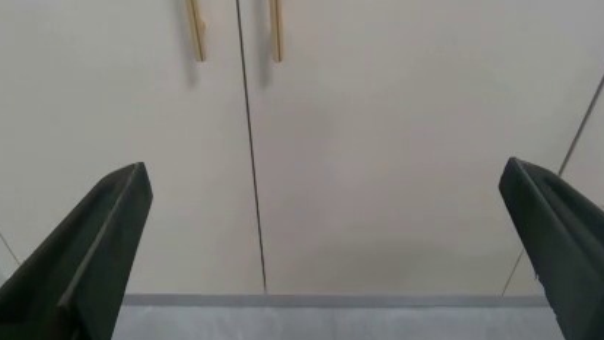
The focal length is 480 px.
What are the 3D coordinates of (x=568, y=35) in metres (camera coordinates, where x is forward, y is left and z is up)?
(0.519, -0.283, 0.143)

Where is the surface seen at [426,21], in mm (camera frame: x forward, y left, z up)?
(507, -129, 155)

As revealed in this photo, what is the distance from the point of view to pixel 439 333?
0.867 metres

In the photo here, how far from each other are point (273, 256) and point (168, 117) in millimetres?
288

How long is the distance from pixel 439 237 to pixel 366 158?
198mm

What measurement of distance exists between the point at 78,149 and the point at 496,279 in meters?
0.675

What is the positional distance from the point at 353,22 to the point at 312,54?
0.055 m

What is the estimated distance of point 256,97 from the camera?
565 millimetres

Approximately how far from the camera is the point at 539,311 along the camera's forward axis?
2.957 ft

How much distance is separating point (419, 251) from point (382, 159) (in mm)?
200

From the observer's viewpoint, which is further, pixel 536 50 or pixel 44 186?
pixel 44 186

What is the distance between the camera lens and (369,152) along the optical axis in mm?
617

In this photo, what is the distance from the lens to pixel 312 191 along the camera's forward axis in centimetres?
66.2

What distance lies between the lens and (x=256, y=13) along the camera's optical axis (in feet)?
1.641

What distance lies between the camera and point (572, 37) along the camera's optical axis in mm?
520

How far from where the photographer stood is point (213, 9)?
49.7 cm

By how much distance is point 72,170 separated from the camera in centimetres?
63.6

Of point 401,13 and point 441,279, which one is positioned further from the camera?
point 441,279

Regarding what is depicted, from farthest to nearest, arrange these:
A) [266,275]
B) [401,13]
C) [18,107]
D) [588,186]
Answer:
1. [266,275]
2. [588,186]
3. [18,107]
4. [401,13]

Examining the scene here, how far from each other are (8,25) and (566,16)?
59.0 cm

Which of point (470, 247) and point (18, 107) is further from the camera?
point (470, 247)

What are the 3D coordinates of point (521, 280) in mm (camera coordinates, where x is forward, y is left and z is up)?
(791, -366, -186)

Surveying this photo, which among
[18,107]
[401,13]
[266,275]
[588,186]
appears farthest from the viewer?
[266,275]
